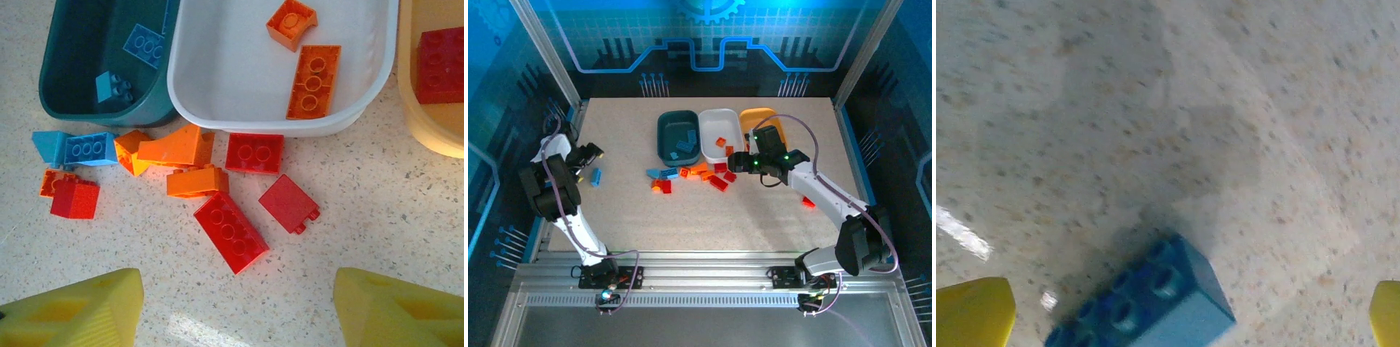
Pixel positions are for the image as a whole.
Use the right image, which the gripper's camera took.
How far away does the light blue lego located at (1135, 319) sit from the point where this was shot? Report lengths in m. -> 0.107
From this vantage point, how far off is the surface at (1123, 150)? Report lengths in m. -> 0.118
For the surface at (1056, 158) and the surface at (952, 343), which is farther from the camera? -> surface at (1056, 158)
Pick the nearer of the surface at (992, 318) and the surface at (952, 250). -> surface at (992, 318)
